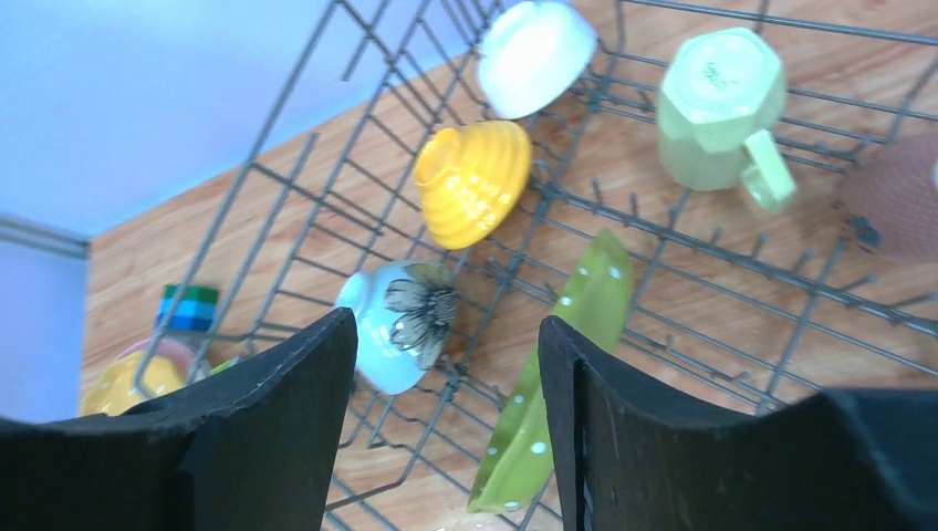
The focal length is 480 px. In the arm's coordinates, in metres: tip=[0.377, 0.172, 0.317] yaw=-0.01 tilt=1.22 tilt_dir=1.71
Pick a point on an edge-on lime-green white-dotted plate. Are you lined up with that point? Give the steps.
Edge-on lime-green white-dotted plate: at (516, 467)
Spot straight below the gripper: (592, 381)
Gap right in the image ≈ -0.027 m
Gap up in the image ≈ -0.058 m
Image right, in the arm's axes = (cos(yaw), sin(yaw)) = (cos(-0.01), sin(-0.01)) = (1.000, -0.010)
Image up, in the arm's axes = (-sin(yaw), cos(yaw)) = (0.010, 1.000)
Move = gap right × image right + gap up × image up = -0.027 × (1.000, -0.010) + (-0.058) × (0.010, 1.000) = (-0.028, -0.058) m
New position = tip + move = (0.377, 0.172) + (-0.028, -0.058) = (0.349, 0.114) m
Distance to move = √((-0.028)² + (-0.058)²) = 0.064 m
Lined up (within 0.02 m)? 0.064 ≥ 0.02, so no
